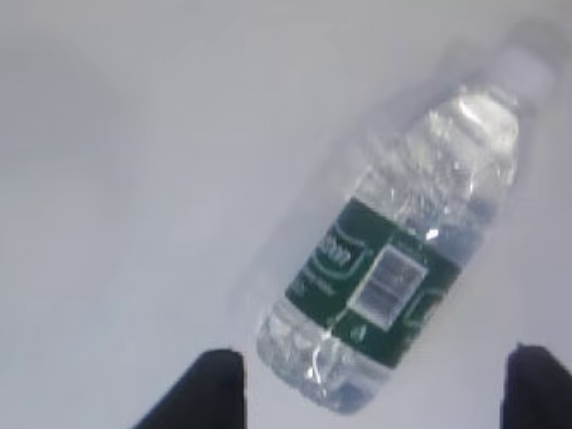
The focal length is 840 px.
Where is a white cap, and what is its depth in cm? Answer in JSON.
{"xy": [521, 72], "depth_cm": 36.3}
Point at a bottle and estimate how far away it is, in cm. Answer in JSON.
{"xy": [418, 215], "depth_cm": 35.0}
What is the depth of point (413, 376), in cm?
40.0
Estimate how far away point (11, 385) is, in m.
0.42
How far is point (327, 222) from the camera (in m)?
0.41
